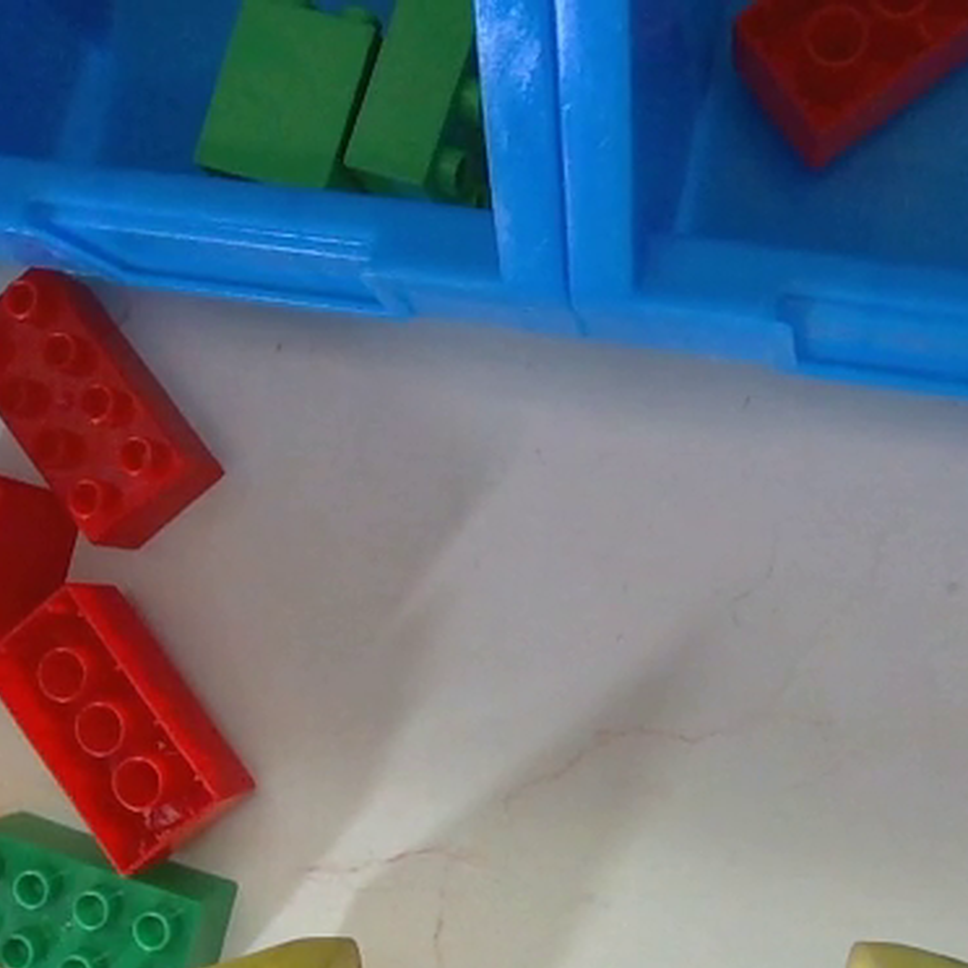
[request] How much distance lies between the green brick at x=42, y=909 and the blue tray at x=19, y=131, point to point?
[reply] About 18 cm, straight-line.
[request] Not the length, the width: how wide is the red lego at x=50, y=357?
[reply] 3 cm
[request] Where along the depth axis is the red lego at x=50, y=357, counting from the camera?
[reply] Somewhere near 24 cm.
[request] Before I go further, how long is the red lego at x=50, y=357?
[reply] Looks like 6 cm.
